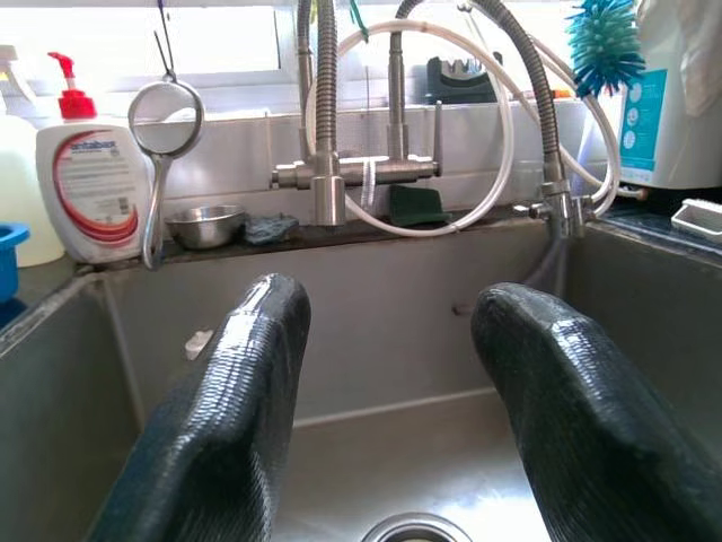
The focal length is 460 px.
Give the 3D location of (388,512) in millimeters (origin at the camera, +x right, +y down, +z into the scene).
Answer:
(23, 236, 432)

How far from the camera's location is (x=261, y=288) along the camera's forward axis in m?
0.090

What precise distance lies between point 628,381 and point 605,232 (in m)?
0.471

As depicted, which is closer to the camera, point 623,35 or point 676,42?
point 623,35

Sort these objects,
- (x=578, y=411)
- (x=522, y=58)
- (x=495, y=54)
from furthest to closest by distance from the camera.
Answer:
(x=495, y=54) → (x=522, y=58) → (x=578, y=411)

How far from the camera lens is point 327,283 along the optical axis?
1.640 ft

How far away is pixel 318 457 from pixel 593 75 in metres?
0.467

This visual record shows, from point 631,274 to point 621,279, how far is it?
0.014 metres

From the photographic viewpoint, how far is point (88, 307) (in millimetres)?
413

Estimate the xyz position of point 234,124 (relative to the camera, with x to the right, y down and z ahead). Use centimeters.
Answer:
(-14.4, -15.6, 49.8)

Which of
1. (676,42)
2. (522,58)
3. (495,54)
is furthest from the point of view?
(495,54)

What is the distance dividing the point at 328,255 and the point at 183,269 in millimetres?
150

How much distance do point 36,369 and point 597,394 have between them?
1.231 ft

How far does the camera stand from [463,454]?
49.6 cm

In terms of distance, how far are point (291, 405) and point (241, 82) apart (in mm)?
555

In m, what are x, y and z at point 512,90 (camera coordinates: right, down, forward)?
(0.153, -0.181, 0.467)

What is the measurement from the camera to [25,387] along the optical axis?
0.305 metres

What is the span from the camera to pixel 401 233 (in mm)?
480

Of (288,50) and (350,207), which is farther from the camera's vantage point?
(288,50)

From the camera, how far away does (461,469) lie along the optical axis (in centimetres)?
47.7

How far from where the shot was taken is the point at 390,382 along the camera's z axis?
557 mm

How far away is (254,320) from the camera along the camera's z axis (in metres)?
0.074
